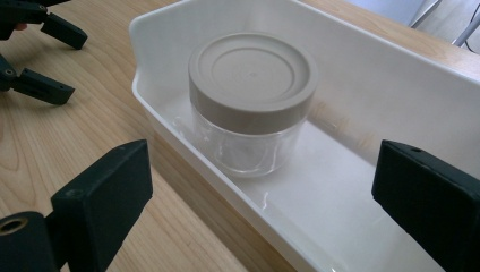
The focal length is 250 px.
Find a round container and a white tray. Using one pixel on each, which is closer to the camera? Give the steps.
Round container: pixel (254, 73), depth ≈ 15.4 cm
White tray: pixel (391, 96), depth ≈ 18.6 cm
Depths: 15.4 < 18.6
Closer to the camera: round container
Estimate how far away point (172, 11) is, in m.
0.190
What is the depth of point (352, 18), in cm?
38.4
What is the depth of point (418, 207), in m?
0.074
